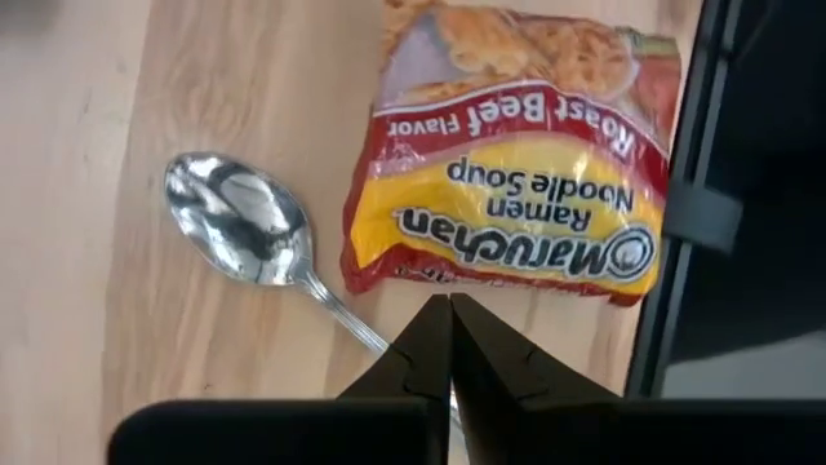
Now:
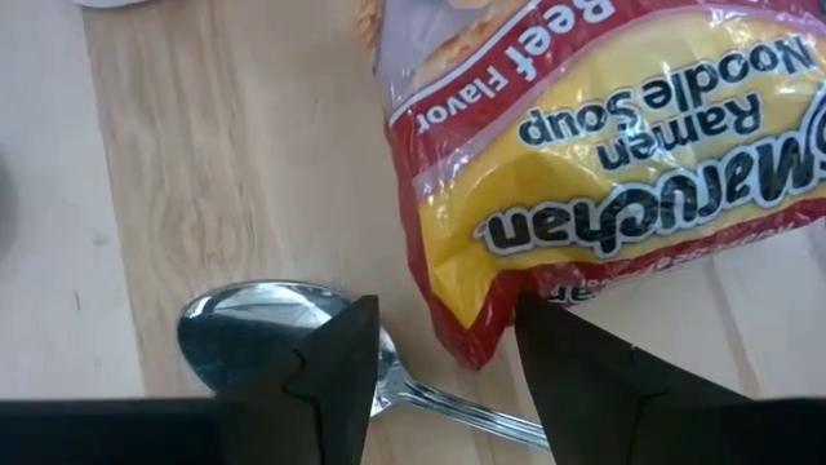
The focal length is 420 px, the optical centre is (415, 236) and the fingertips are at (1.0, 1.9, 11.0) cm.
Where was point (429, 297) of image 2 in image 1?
[347, 235]
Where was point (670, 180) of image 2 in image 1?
[520, 237]
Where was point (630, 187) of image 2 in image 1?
[495, 230]
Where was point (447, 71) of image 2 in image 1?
[425, 103]
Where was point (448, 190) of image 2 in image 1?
[389, 180]
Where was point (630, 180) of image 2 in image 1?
[497, 226]
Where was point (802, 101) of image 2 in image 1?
[614, 227]
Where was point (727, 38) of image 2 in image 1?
[594, 171]
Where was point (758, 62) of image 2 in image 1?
[602, 194]
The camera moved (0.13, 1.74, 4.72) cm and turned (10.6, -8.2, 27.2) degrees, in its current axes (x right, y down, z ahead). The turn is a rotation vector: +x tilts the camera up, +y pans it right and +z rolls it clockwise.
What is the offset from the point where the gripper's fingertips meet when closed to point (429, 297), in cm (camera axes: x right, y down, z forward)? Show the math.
Same point in image 1: (347, 235)
Lens distortion: small
With the camera's turn undone = (347, 235) rotated by (-10.6, 8.2, -27.2) degrees = (430, 328)
Shift in y = 328 − 297 = 31 px
Pixels from centre = 328 − 236 = 92 px
Depth = (focal length × move down − pixels from centre × move ahead) / shift = (420 × 1.74 − 92 × 4.72) / 31 = (730.8 − 434.24) / 31 = 296.56 / 31 = 9.6 cm
Right of the camera = (x − centre x) × depth / focal length = (429 − 415) × 9.6 / 420 = 0.3 cm
Down from the camera = (y − centre y) × depth / focal length = (297 − 236) × 9.6 / 420 = 1.4 cm
Offset = (right, down, depth) − fingertips = (0.3, 1.4, 9.6) − (1.0, 1.9, 11.0) = (-0.7, -0.5, -1.4) cm
Between the fingers? yes
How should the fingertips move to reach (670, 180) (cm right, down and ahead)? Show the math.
Same point in image 1: (520, 237)
Lens distortion: small
With the camera's turn undone = (520, 237) rotated by (-10.6, 8.2, -27.2) degrees = (592, 249)
Shift in x = 592 − 670 = -78 px
Pixels from centre = 592 − 415 = 177 px
Depth = (focal length × move right − pixels from centre × move ahead) / shift = (420 × 0.13 − 177 × 4.72) / (-78) = (54.6 − 835.44) / (-78) = -780.84 / (-78) = 10.0 cm
Right of the camera = (x − centre x) × depth / focal length = (670 − 415) × 10.0 / 420 = 6.1 cm
Down from the camera = (y − centre y) × depth / focal length = (180 − 236) × 10.0 / 420 = -1.3 cm
Offset = (right, down, depth) − fingertips = (6.1, -1.3, 10.0) − (1.0, 1.9, 11.0) = (5.1, -3.2, -1.0) cm
Between the fingers? no
